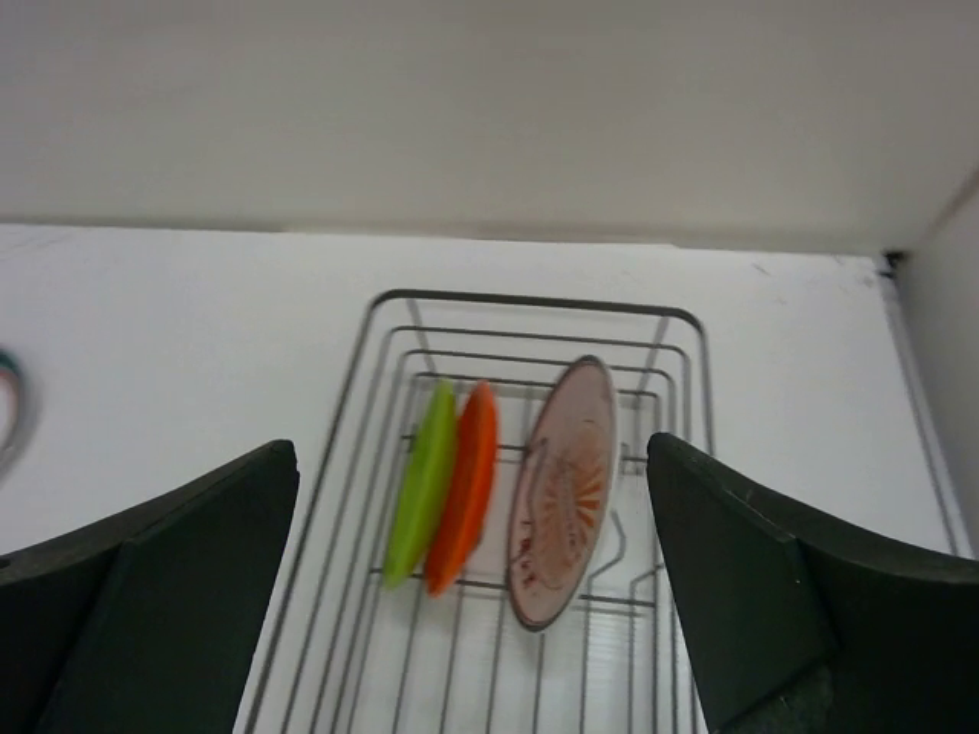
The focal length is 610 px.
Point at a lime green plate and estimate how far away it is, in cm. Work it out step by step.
Pixel: (433, 457)
Edge pixels: (399, 581), (452, 388)
Apparent size = √((452 − 399)² + (581 − 388)²) = 200 px
Actual size ≈ 12.5 cm
Distance from the camera = focal length × actual size ÷ apparent size = 610 × 12.5 ÷ 200 = 38.1 cm
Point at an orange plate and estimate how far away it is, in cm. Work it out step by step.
Pixel: (470, 488)
Edge pixels: (443, 591), (490, 389)
Apparent size = √((490 − 443)² + (591 − 389)²) = 207 px
Actual size ≈ 12.9 cm
Distance from the camera = focal length × actual size ÷ apparent size = 610 × 12.9 ÷ 207 = 38.0 cm
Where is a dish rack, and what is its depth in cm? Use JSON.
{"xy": [372, 658], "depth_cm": 43.3}
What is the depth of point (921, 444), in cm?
49.0
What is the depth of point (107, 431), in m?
0.545
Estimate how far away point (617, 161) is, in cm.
54.2
